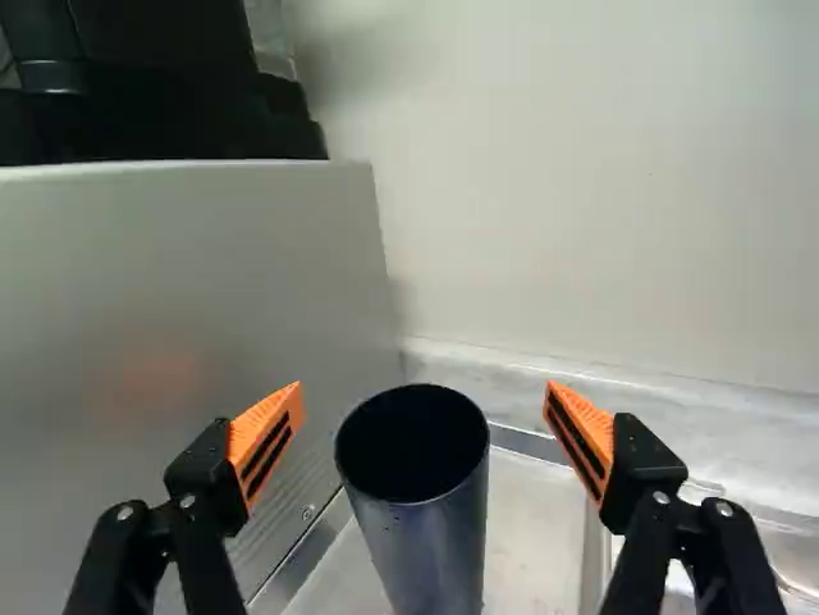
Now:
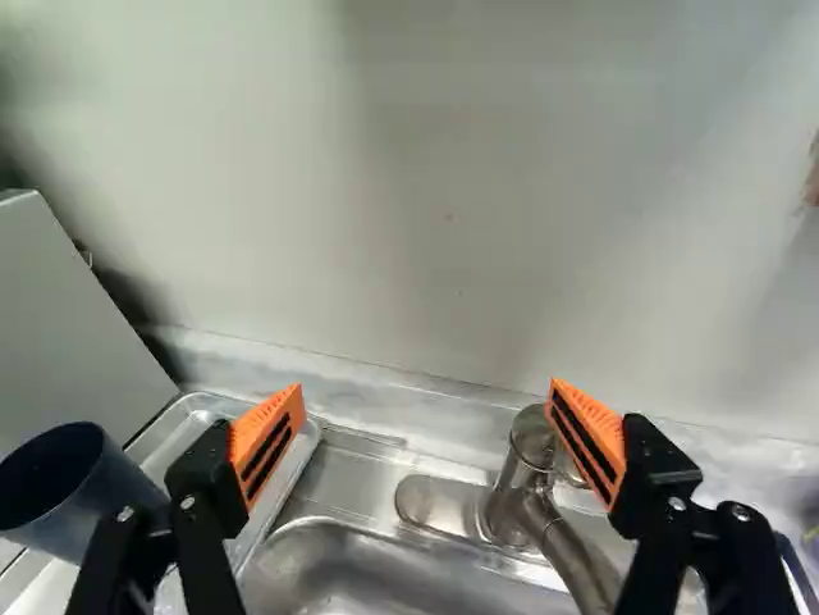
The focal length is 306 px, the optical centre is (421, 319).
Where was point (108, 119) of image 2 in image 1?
[432, 107]
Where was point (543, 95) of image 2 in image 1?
out of view
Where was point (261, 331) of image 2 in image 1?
[510, 334]
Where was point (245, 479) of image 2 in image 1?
on the gripper
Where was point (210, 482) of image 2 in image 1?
on the gripper
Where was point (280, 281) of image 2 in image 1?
[571, 264]
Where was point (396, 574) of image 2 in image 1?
out of view
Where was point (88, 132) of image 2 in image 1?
[403, 125]
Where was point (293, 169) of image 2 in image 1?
[655, 117]
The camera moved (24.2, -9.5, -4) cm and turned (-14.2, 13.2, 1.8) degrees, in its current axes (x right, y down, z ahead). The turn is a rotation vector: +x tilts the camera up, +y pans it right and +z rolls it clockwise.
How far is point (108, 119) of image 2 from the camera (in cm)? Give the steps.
Same point in image 1: (432, 107)
Lens distortion: too large to triangulate
Depth by eye ≈ 28.6 cm
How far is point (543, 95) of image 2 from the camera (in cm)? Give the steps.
Same point in image 1: out of view, so can't triangulate
Depth by eye ≈ 19.8 cm
